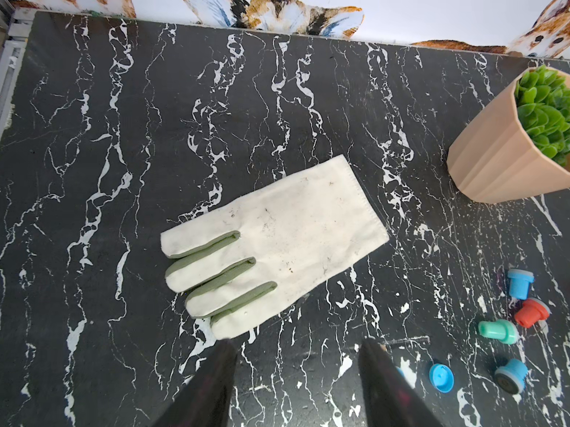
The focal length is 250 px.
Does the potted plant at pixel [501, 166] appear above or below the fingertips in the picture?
The potted plant at pixel [501, 166] appears above the fingertips in the picture.

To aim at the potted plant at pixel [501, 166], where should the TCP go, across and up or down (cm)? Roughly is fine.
Approximately 24 centimetres right and 0 centimetres up.

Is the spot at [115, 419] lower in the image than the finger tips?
Yes.

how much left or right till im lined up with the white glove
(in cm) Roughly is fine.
Approximately 5 centimetres left.

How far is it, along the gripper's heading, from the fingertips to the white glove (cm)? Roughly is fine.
18 centimetres along the approach axis.

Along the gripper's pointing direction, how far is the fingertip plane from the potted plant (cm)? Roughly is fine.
The potted plant is 22 centimetres ahead.

